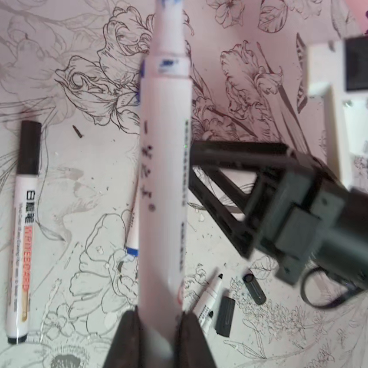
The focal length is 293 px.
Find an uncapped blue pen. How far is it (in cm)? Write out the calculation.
Location: (164, 160)
Edge pixels: (138, 198), (187, 198)
Size in the image = 187 - 138 = 49 px
Physical size ~ 1.3 cm
Distance = focal length * physical size / size in the image = 293 * 1.3 / 49 = 7.8 cm
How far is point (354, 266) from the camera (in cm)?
18.4
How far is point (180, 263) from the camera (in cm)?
8.3
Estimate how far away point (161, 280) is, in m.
0.08
